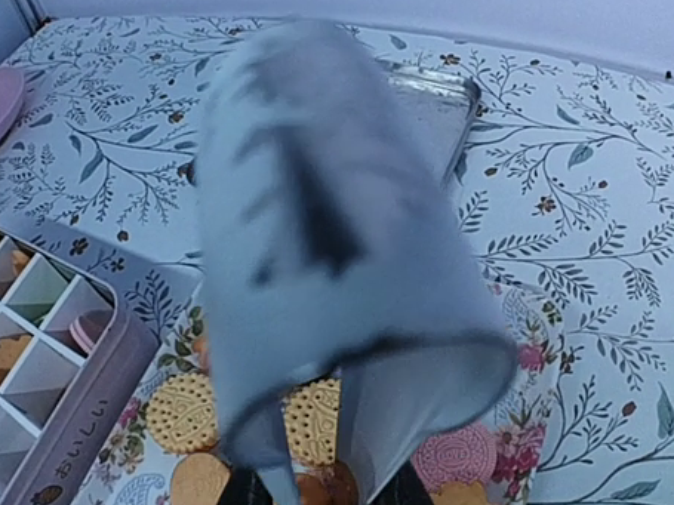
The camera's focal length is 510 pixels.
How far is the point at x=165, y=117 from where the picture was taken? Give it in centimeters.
43cm
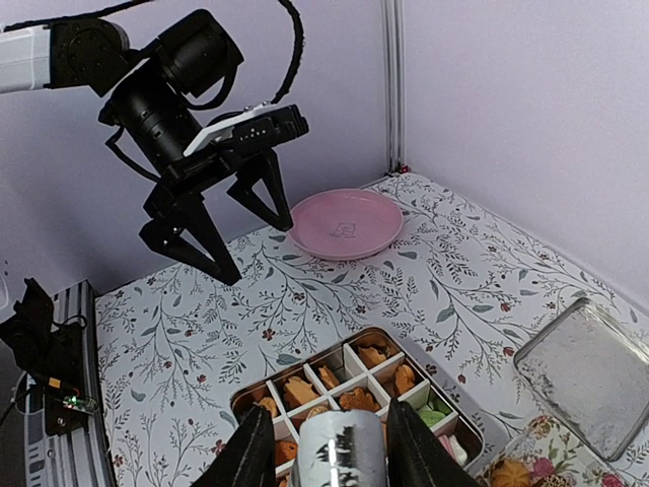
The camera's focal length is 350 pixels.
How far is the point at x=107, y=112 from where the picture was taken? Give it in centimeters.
26cm
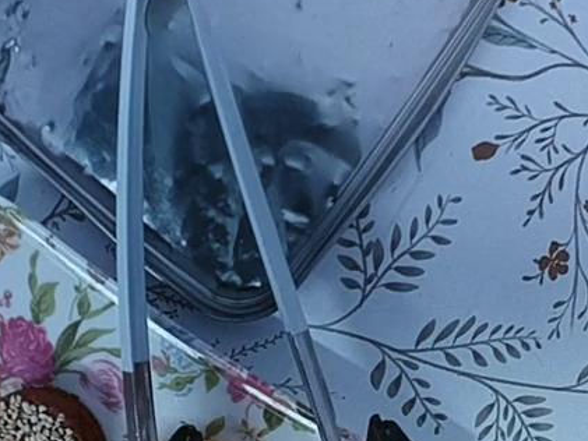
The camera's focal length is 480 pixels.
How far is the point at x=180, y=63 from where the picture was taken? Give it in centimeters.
15cm
